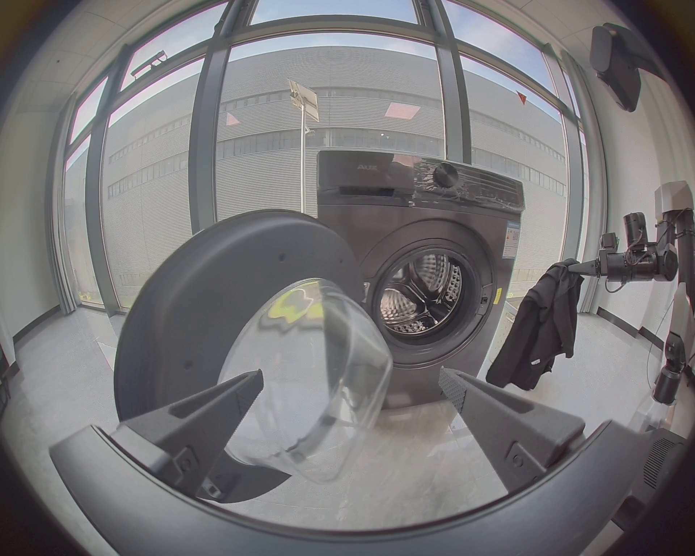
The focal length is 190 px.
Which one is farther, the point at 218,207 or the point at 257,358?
the point at 218,207

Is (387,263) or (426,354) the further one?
(426,354)

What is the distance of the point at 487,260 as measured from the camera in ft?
1.52

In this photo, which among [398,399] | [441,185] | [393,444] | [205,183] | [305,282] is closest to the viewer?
[305,282]

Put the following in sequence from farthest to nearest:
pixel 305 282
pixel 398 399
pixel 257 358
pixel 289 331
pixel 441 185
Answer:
1. pixel 398 399
2. pixel 441 185
3. pixel 305 282
4. pixel 289 331
5. pixel 257 358

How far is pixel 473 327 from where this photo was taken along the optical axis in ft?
1.75

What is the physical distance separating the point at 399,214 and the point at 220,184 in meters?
1.10

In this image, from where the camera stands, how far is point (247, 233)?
0.15m

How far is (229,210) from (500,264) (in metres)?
1.32

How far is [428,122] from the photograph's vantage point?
0.86 meters

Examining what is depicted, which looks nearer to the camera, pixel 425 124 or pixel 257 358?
pixel 257 358

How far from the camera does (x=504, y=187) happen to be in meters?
0.39

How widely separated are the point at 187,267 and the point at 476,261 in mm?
602

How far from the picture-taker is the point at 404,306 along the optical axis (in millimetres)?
785

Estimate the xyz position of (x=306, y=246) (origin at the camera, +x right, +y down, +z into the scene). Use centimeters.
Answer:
(-4.9, -3.8, 22.3)

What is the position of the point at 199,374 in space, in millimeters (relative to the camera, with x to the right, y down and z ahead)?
(-119, 78, 117)

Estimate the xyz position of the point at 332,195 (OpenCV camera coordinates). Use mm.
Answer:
(-33, -181, 391)

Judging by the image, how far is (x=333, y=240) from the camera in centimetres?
27.7

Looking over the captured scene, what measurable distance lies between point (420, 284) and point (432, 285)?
0.193 feet

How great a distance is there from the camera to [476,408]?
0.199 ft

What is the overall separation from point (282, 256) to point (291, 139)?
1.07 m

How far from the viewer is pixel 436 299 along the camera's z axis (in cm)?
84.0

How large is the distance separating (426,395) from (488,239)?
58.9 centimetres
